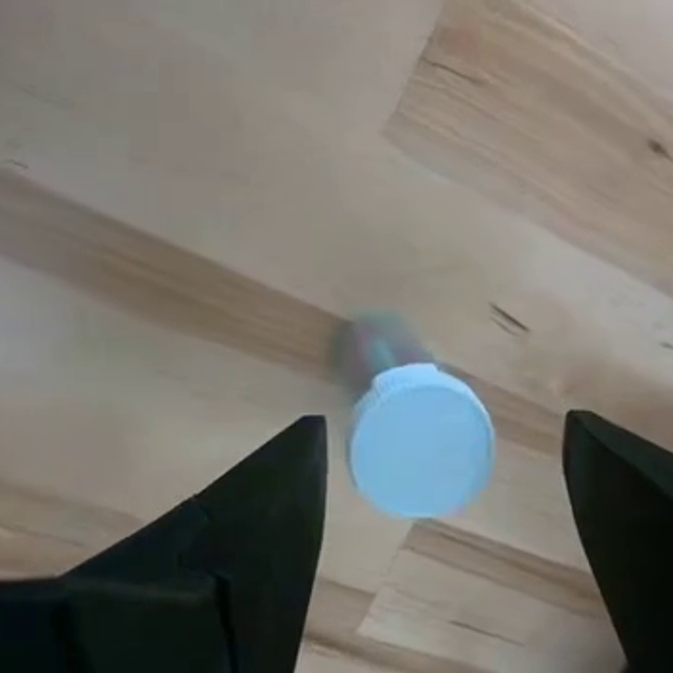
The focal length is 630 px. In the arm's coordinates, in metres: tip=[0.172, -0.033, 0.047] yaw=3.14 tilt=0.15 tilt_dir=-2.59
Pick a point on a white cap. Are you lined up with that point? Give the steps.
White cap: at (419, 444)
Spot straight below the gripper: (458, 446)
Gap right in the picture ≈ -0.007 m
Gap up in the picture ≈ 0.002 m
Picture right, in the arm's axes = (cos(yaw), sin(yaw)) = (cos(3.14), sin(3.14)) = (-1.000, 0.002)
Picture up, in the arm's axes = (-sin(yaw), cos(yaw)) = (-0.002, -1.000)
Move = gap right × picture right + gap up × picture up = -0.007 × (-1.000, 0.002) + 0.002 × (-0.002, -1.000) = (0.007, -0.002) m
Goal = tip + move = (0.172, -0.033) + (0.007, -0.002) = (0.179, -0.035) m
Distance to move = √(0.007² + (-0.002)²) = 0.007 m
Lined up (within 0.02 m)? 0.007 < 0.02, so yes
